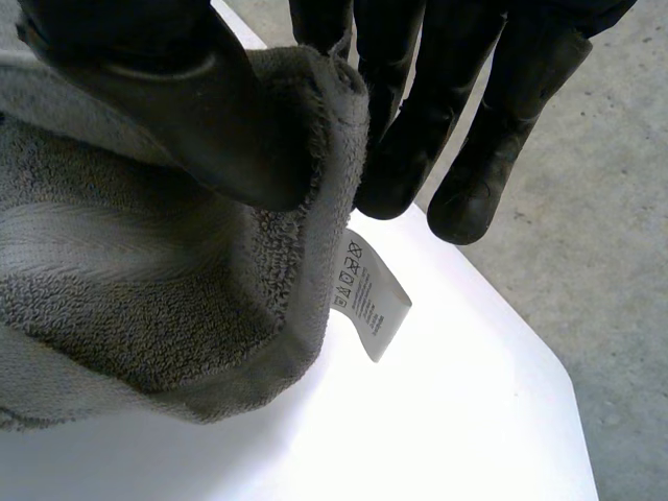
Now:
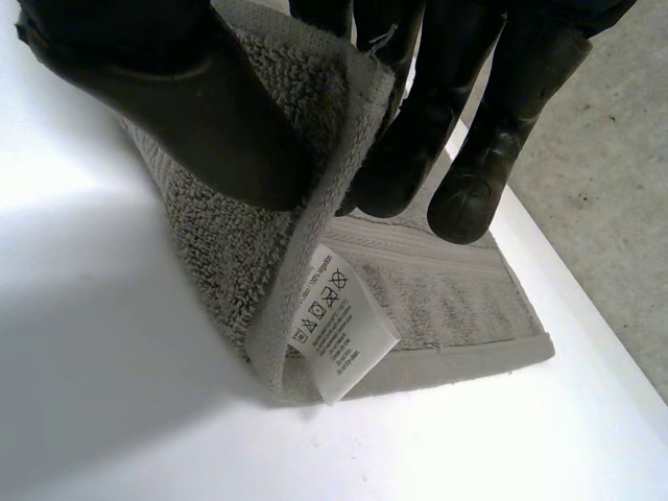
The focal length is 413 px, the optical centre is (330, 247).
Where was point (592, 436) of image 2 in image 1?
[412, 335]
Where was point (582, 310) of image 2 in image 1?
[428, 237]
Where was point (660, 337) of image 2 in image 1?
[495, 248]
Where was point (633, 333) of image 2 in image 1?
[475, 249]
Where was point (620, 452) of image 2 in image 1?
[443, 344]
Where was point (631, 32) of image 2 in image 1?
out of view
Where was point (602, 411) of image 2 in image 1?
[430, 315]
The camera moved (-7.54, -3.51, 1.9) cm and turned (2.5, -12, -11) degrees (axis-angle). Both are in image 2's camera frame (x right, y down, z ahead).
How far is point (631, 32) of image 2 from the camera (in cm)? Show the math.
In image 1: out of view, so can't triangulate
Depth by eye: about 56.3 cm
